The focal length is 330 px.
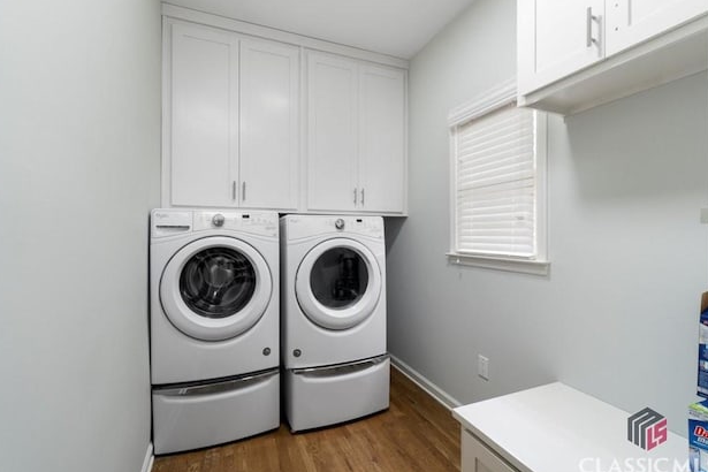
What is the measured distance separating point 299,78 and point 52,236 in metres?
1.95

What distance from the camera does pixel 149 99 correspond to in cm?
162

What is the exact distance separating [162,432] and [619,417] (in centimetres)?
200

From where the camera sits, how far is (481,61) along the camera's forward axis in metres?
1.82

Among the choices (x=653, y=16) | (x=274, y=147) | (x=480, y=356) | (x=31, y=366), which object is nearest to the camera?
(x=31, y=366)

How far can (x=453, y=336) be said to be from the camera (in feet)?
6.80

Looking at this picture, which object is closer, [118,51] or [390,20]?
[118,51]

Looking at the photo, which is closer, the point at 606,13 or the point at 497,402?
the point at 606,13

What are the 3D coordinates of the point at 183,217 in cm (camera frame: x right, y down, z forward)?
(-90, -10, 172)

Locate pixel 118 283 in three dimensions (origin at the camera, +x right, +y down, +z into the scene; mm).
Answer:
(-831, 168, 1150)

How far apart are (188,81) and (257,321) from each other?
1.51 metres

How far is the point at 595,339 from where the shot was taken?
1278mm

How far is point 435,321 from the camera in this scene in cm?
224

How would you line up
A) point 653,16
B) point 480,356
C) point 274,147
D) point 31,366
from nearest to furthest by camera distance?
point 31,366
point 653,16
point 480,356
point 274,147

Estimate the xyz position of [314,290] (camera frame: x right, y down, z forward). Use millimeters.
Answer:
(-250, 349, 2091)

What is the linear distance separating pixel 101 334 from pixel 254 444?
1169mm

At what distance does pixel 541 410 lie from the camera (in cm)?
119

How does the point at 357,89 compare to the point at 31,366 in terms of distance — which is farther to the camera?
the point at 357,89

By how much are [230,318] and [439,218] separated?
144cm

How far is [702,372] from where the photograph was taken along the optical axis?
0.85 meters

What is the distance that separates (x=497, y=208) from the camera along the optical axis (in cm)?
176

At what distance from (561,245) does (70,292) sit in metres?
1.69

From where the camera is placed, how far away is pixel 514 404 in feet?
4.00
